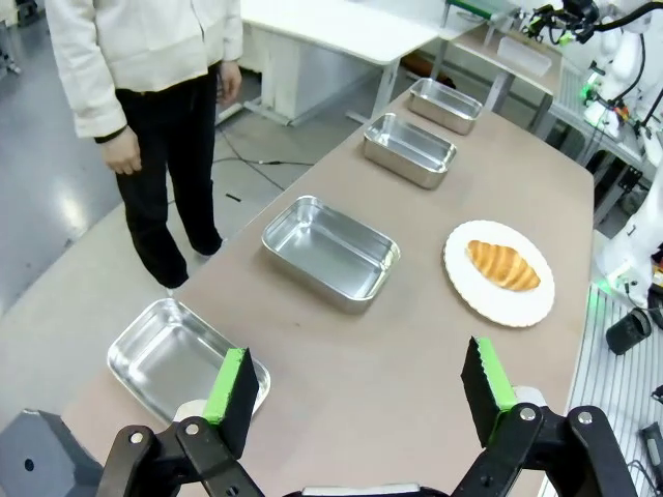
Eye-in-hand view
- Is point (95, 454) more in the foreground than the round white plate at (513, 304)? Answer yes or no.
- yes
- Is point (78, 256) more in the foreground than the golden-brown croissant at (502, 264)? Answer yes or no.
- no
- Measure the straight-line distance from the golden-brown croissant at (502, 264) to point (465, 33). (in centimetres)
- 165.1 cm
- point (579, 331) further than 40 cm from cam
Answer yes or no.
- yes
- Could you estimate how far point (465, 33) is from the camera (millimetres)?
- 1660 mm
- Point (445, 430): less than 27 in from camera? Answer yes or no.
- yes
